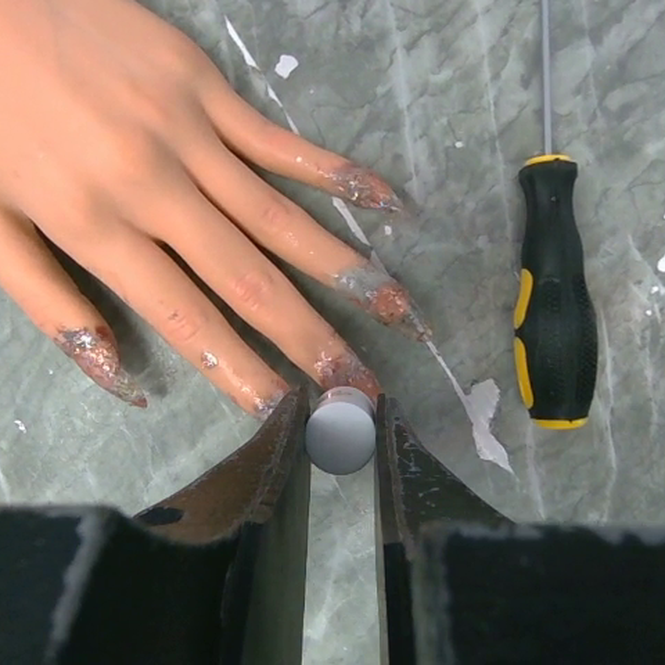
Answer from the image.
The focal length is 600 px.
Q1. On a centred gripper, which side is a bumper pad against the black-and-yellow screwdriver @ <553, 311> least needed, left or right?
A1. left

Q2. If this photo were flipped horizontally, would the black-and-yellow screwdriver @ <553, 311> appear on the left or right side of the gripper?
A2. left

